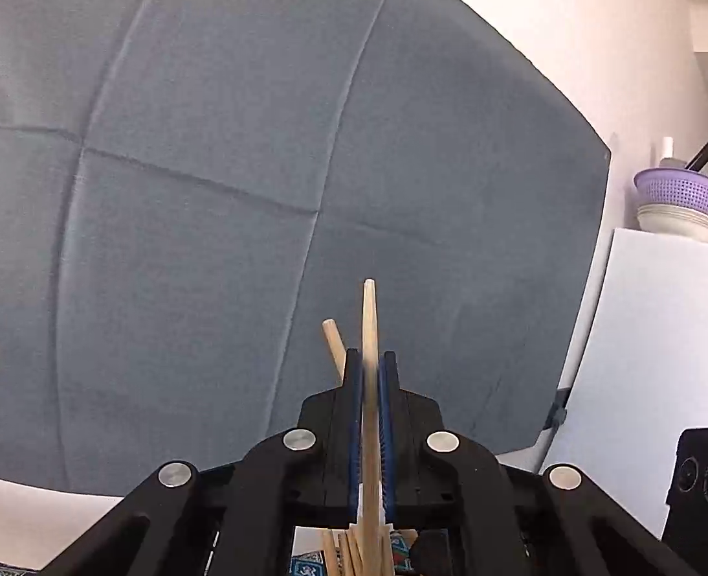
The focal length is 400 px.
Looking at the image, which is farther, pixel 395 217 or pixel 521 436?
pixel 521 436

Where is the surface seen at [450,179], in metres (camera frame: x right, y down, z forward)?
(0.108, -0.121, 0.425)

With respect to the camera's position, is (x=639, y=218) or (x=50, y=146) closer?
(x=50, y=146)

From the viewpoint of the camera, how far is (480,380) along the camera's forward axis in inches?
21.31

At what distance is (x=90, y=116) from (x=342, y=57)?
22.5 cm

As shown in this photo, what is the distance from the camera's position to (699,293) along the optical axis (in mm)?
540

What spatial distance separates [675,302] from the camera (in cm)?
58.2

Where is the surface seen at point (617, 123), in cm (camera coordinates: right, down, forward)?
(55.8, -34.0, 65.7)

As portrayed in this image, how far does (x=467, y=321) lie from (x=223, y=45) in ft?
1.35

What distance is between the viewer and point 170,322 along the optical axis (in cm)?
29.8

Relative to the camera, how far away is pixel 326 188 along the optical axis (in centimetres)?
34.8

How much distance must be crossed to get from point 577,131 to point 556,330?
35.3 cm

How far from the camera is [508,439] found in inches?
25.57

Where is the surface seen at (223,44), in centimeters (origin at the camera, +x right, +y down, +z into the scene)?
(-10.7, -19.3, 26.5)

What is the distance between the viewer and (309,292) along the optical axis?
361 mm

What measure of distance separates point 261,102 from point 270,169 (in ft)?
0.19

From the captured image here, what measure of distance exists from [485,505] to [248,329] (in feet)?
0.98

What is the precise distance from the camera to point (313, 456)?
0.261ft

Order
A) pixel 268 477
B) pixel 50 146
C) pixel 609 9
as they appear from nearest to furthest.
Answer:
1. pixel 268 477
2. pixel 50 146
3. pixel 609 9

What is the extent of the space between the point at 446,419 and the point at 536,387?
0.790 ft

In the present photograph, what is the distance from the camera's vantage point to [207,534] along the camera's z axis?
69mm

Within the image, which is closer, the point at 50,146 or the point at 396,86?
the point at 50,146

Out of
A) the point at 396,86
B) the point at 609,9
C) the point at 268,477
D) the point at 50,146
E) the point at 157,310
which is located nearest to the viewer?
the point at 268,477
